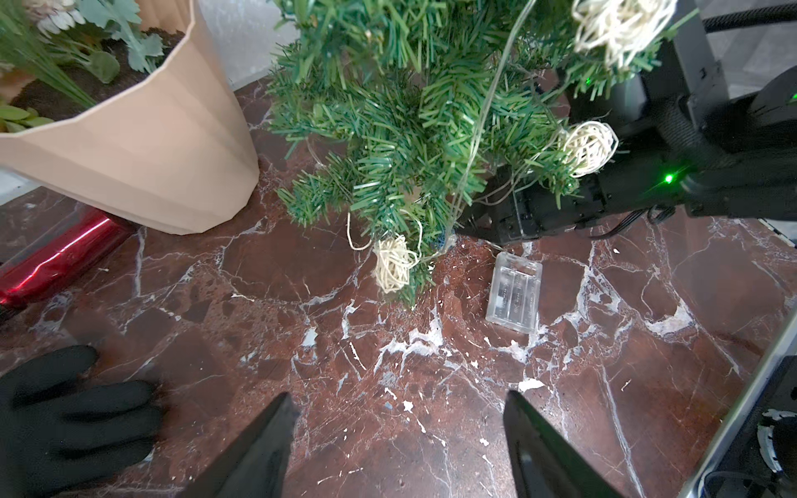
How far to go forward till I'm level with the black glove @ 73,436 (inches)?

3.4

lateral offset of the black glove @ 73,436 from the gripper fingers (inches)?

left: 11.3

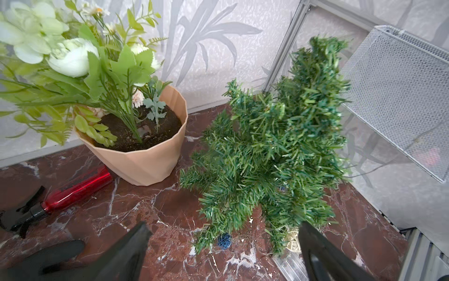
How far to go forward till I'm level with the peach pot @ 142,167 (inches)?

7.3

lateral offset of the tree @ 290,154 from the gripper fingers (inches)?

right: 3.0

